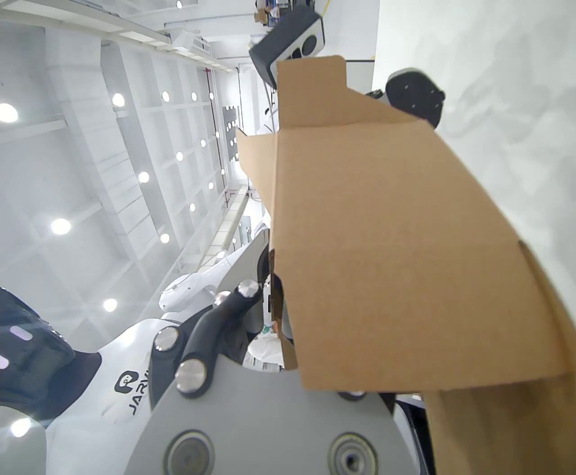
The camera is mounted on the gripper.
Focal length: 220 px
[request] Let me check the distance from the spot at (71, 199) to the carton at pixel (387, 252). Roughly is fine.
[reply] approx. 17 ft
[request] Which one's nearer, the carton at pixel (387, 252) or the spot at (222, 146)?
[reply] the carton at pixel (387, 252)
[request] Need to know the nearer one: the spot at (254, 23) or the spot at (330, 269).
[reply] the spot at (330, 269)
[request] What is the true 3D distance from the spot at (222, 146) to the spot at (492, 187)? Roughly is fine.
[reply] approx. 26 ft
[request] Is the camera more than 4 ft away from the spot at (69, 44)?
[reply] yes
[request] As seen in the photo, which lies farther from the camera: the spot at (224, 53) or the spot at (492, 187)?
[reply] the spot at (224, 53)
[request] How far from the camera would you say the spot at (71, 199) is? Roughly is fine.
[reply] approx. 12 ft
